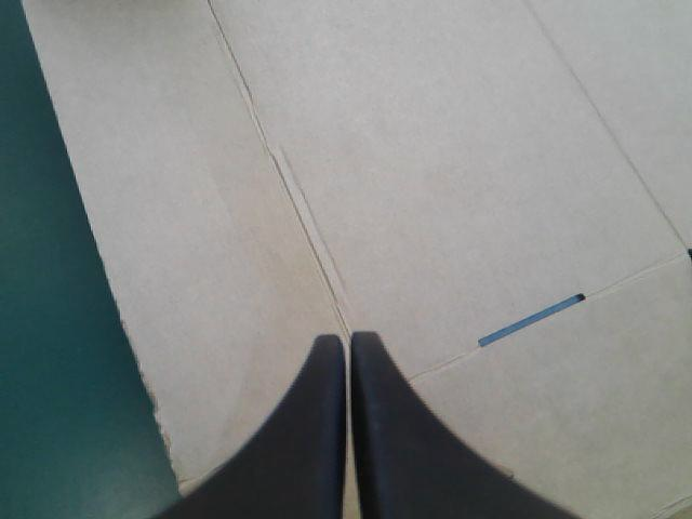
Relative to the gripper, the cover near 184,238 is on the left.
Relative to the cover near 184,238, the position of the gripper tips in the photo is lower.
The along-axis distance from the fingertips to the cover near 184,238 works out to 7 inches.
